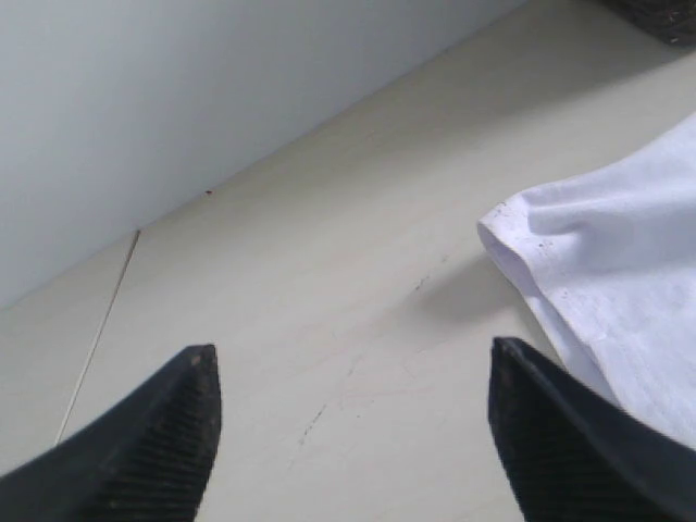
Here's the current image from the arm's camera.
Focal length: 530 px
Figure out the distance from the fingertips to the cloth @ <595, 247>. Give it in mm.
250
How far apart are the jaw tips and the basket @ <666, 19> in mm?
434
